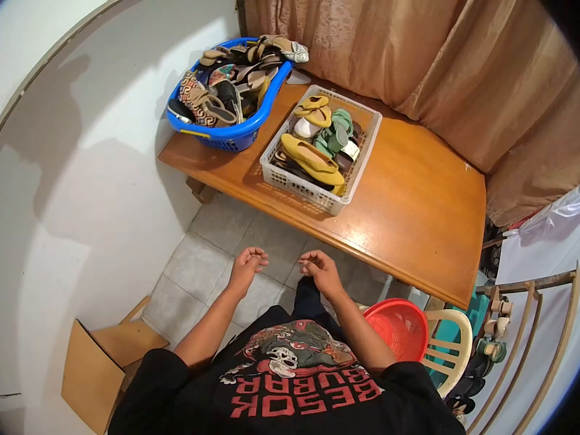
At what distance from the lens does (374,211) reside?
0.808 m

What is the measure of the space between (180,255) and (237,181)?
955 mm

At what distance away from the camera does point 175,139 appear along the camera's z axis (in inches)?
34.70

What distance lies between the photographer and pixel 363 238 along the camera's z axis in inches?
30.80

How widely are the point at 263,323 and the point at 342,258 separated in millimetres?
1011

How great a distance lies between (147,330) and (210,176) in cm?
126.4

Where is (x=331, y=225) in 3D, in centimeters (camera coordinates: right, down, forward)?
(14.8, 3.0, 79.2)

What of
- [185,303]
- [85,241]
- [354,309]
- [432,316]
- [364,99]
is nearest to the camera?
[354,309]

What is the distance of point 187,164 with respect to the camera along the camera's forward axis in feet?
2.829

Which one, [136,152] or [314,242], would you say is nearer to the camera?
[136,152]

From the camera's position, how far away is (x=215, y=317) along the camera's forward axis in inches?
17.73

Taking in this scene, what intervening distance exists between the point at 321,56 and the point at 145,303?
74.71 inches

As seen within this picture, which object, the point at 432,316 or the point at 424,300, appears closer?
the point at 432,316

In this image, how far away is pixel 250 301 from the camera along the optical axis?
1364mm

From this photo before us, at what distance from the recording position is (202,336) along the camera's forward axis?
40.5cm

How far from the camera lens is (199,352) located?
0.377 meters

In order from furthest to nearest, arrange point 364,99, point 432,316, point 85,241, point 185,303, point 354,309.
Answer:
point 185,303, point 364,99, point 432,316, point 85,241, point 354,309

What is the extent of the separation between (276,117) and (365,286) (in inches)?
46.82

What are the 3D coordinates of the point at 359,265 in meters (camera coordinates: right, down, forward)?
(0.470, 0.317, 1.420)

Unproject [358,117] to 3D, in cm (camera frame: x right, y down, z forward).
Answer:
(33.8, -47.5, 96.1)

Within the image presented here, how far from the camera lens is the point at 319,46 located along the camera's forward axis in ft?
2.432

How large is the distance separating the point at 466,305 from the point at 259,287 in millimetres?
1233

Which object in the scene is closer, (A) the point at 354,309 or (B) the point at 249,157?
(A) the point at 354,309
